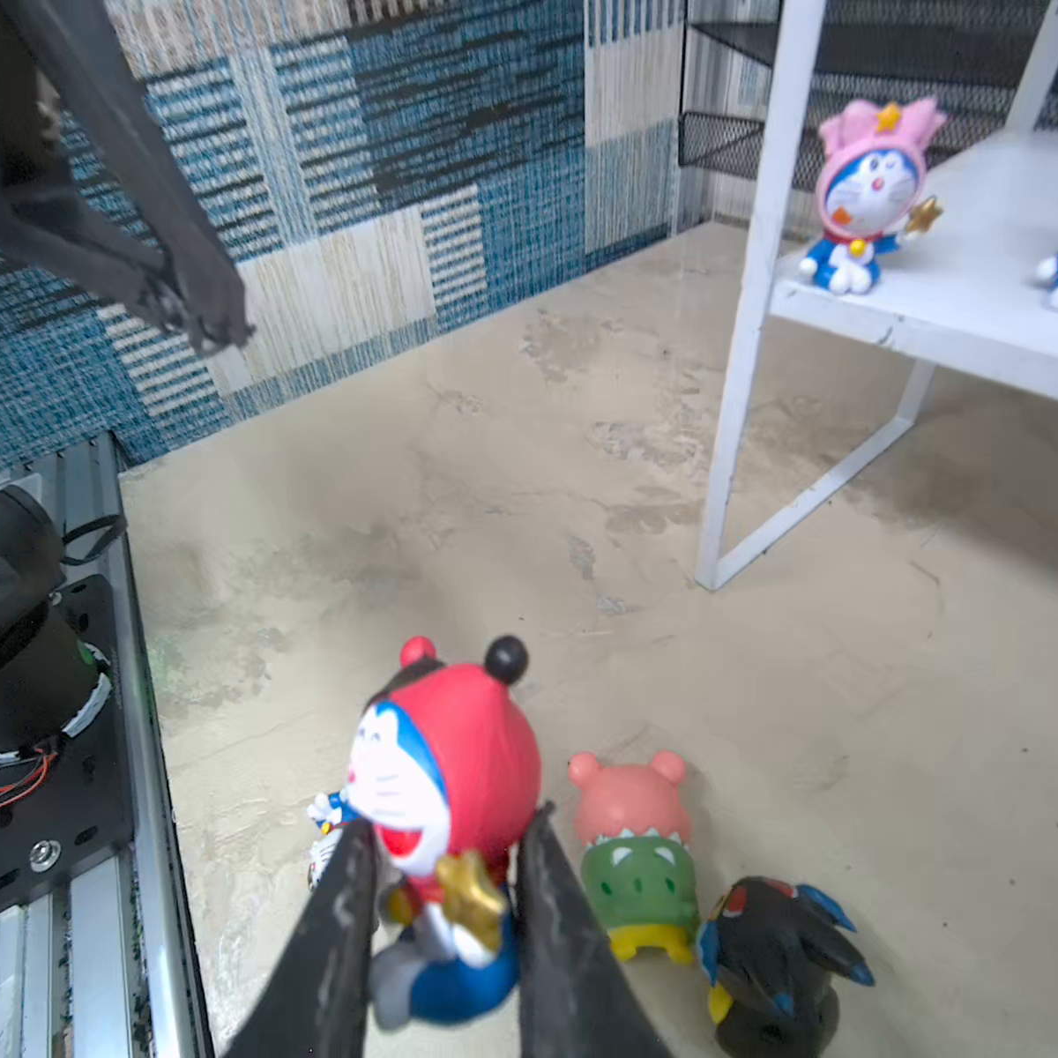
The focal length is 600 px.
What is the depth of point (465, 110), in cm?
59.0
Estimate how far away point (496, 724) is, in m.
0.082
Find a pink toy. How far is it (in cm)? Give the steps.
Location: (628, 799)
Opposite edges: (580, 802), (679, 799)
Apparent span = sqrt((679 - 580)**2 + (802 - 799)**2) = 99 px
Actual span ~ 3.6 cm
Depth = focal length * actual span / apparent span = 600 * 3.6 / 99 = 21.8 cm
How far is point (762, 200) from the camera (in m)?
0.207
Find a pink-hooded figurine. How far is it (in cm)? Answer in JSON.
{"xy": [869, 189], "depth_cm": 18.6}
